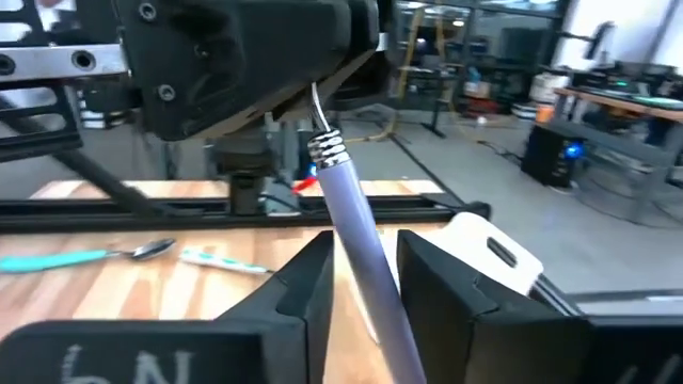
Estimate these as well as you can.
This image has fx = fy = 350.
(1) Robot: what's my move to the lavender handle at [360, 244] in my own frame, on all axes in inches? Number only. Positive means right and up and forward.
Solution: [-0.2, 0.2, -0.2]
